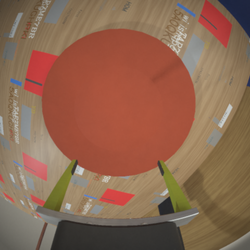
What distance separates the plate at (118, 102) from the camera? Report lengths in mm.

183 mm

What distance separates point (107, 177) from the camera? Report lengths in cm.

25.7 cm

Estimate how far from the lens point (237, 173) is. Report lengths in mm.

298 mm

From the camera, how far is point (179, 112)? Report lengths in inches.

7.3 in

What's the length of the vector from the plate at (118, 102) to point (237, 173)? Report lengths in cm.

51.9 cm

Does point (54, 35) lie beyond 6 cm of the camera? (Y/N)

Y

